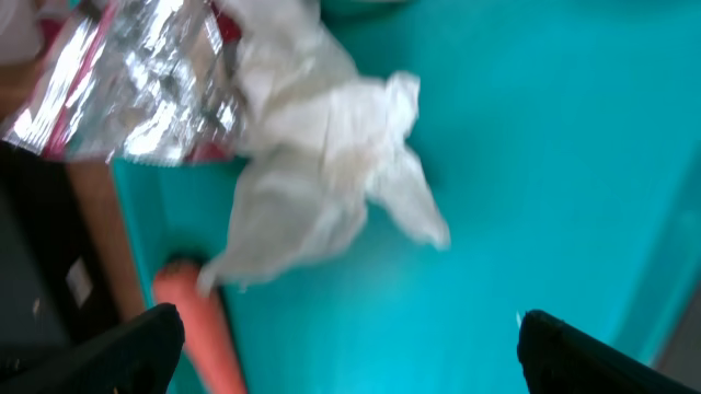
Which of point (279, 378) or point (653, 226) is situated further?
point (279, 378)

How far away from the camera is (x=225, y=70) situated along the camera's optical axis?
0.135 metres

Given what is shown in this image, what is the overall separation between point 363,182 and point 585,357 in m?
0.106

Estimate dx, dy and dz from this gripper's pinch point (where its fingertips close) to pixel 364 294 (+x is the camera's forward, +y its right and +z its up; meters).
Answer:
(0.122, 0.009, -0.025)

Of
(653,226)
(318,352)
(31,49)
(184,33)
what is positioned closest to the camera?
(184,33)

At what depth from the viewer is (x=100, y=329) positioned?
213 millimetres

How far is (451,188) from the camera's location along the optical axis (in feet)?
0.612

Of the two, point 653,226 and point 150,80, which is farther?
point 653,226

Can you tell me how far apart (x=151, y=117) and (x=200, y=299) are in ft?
0.328

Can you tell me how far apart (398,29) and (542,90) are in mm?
73

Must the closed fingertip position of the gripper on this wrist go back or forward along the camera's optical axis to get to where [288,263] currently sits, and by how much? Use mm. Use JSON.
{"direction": "forward", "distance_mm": 53}

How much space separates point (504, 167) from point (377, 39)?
0.089 metres

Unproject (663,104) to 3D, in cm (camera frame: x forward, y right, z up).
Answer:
(16.5, 14.6, 4.4)

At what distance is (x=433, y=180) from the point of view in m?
0.185

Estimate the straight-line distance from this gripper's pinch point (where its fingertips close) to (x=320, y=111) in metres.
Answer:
0.086

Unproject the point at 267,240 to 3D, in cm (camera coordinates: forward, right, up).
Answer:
(15.1, -3.6, -1.8)

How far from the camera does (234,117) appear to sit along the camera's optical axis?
14.8 cm

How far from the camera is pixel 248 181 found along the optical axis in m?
0.169

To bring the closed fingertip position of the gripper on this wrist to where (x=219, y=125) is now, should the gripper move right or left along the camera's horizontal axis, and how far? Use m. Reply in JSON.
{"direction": "left", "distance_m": 0.056}

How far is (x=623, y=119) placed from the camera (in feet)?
0.552

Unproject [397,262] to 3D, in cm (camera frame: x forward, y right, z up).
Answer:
(20.7, 2.6, -3.7)

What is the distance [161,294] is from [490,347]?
0.202 metres

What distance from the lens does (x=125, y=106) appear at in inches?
5.74

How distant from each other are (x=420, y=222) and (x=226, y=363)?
0.513 feet

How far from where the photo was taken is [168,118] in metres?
0.151

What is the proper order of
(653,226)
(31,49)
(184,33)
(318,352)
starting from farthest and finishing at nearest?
(318,352)
(653,226)
(31,49)
(184,33)

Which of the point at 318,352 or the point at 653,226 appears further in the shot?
the point at 318,352
